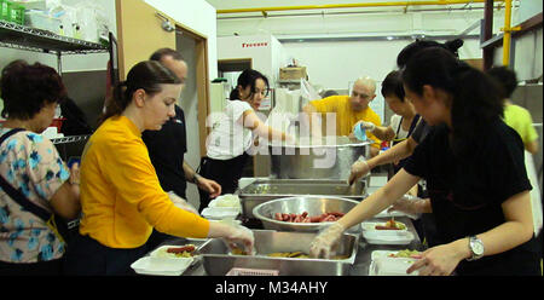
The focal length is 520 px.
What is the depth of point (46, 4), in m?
2.487
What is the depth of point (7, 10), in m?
2.279
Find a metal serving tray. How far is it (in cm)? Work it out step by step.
Location: (283, 265)
Edges: (202, 255), (356, 254)
Span in the image = sqrt((356 - 202)**2 + (255 - 254)**2) = 154 px
Real span ~ 48.3 cm
Distance from the camera = focal length * real span / span in the image = 520 * 48.3 / 154 = 163.1 cm
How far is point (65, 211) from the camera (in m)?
1.836
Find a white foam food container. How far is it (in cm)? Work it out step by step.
Location: (161, 265)
Edges: (131, 266), (190, 264)
Span in the image = sqrt((190 - 131)**2 + (266 - 264)**2) = 59 px
Real span ~ 19.8 cm
Distance from the camera = focal length * real span / span in the image = 520 * 19.8 / 59 = 174.5 cm
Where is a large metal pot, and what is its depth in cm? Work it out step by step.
Location: (300, 208)
Edges: (253, 214), (358, 203)
Span in the image = sqrt((358 - 253)**2 + (214 - 203)**2) = 106 px
Real span ~ 45.3 cm
Distance from the camera = focal length * real span / span in the image = 520 * 45.3 / 106 = 222.2 cm
